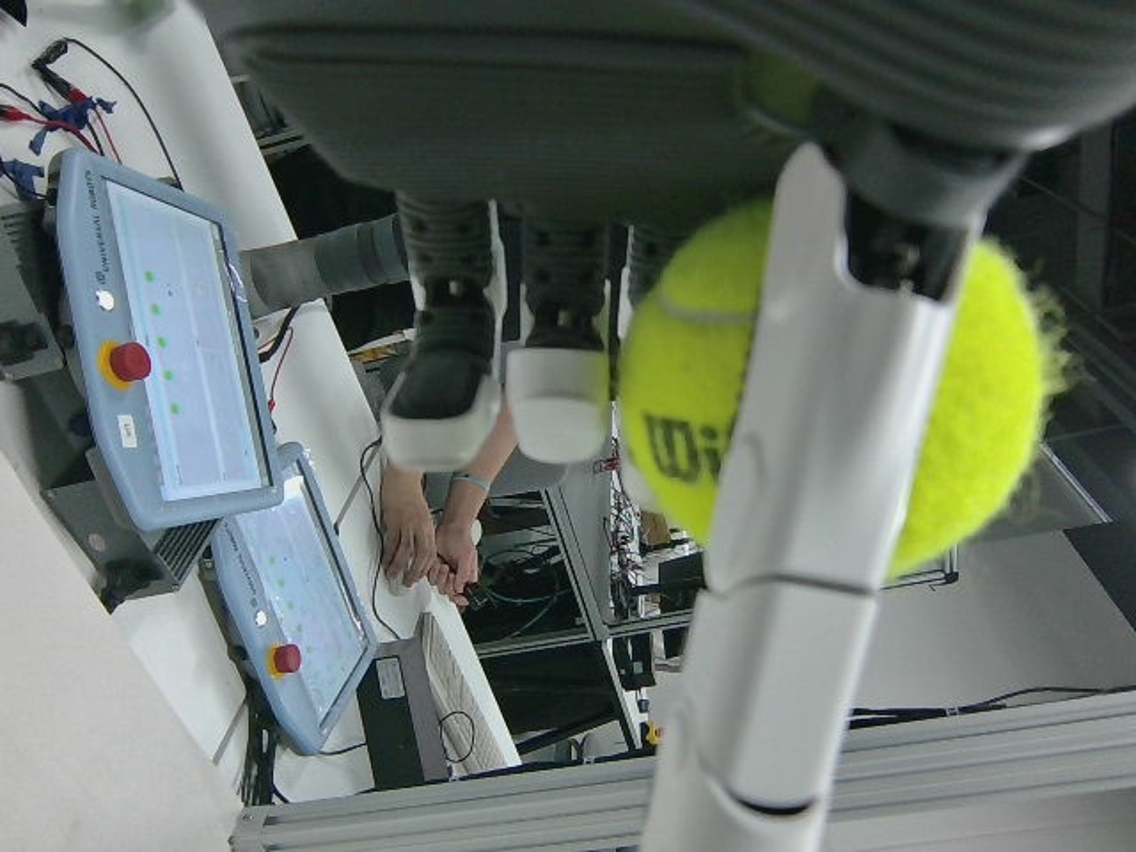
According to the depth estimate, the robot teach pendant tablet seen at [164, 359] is 68cm from the camera.
